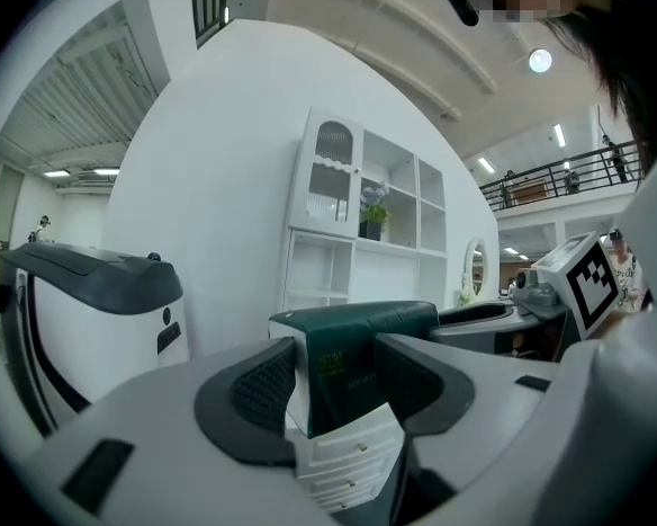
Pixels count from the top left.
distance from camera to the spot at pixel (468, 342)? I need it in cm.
10.9 cm
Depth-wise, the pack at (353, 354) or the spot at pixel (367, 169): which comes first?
The pack at (353, 354)
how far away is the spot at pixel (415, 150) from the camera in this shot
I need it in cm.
127.7 cm
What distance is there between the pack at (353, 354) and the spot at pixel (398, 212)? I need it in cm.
109.1 cm
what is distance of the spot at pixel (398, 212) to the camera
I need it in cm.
101.7 cm
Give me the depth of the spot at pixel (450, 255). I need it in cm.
136.9 cm
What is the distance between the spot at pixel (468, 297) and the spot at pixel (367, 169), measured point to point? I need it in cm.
142.5 cm
